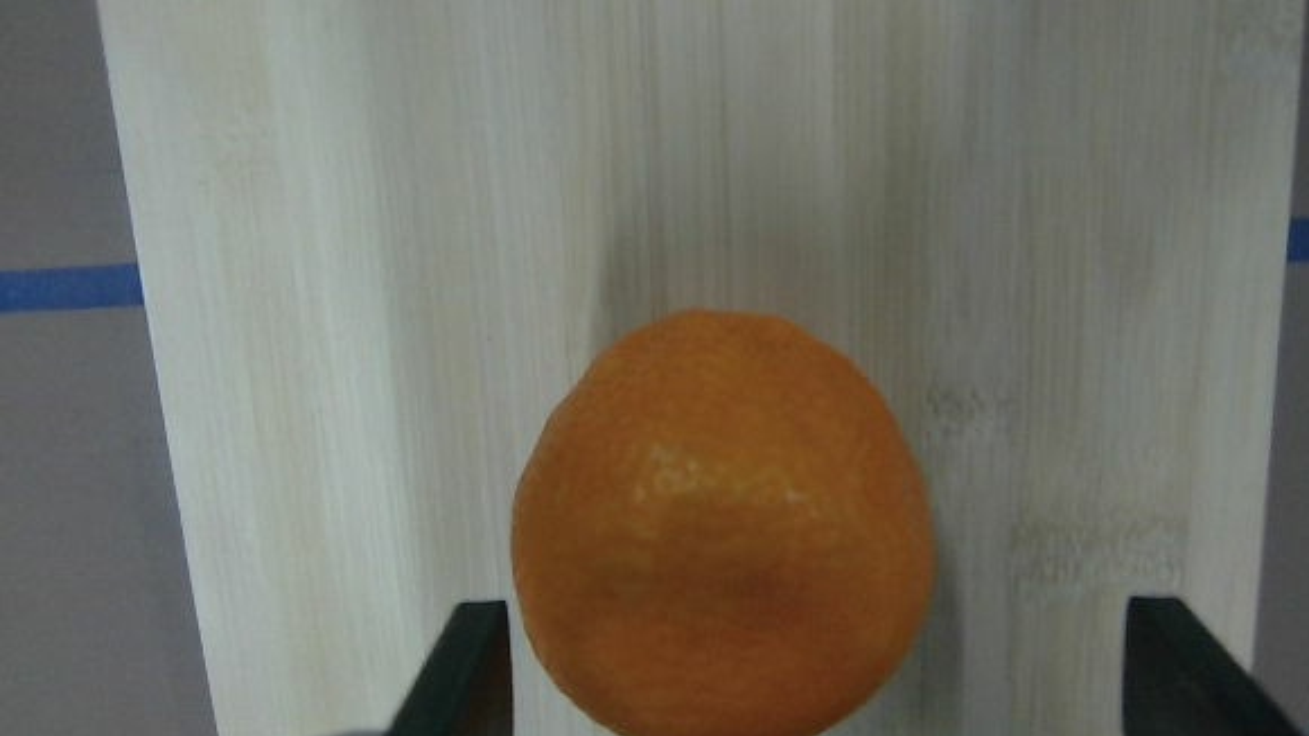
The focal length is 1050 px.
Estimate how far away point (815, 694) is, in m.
0.164
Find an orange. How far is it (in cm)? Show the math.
Pixel: (725, 527)
Opposite edges: (619, 344), (814, 734)
Apparent size = √((814 - 619)² + (734 - 344)²) = 436 px
Actual size ≈ 7.2 cm
Distance from the camera = focal length · actual size / apparent size = 1050 · 7.2 / 436 = 17.3 cm
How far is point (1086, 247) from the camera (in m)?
0.210
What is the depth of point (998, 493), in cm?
22.3
